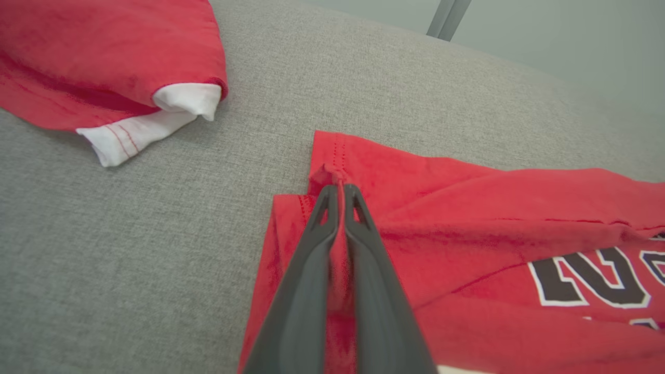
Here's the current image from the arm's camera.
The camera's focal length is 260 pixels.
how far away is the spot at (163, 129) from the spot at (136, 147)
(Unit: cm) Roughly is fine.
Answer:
2 centimeters.
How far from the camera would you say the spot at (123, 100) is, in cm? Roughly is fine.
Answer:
14 centimeters.
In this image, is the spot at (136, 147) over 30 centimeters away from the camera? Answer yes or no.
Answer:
No.
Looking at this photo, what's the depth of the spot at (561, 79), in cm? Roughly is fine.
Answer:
35 centimeters.
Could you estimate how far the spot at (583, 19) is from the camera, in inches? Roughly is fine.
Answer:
23 inches.
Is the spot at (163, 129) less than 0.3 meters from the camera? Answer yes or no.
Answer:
Yes.
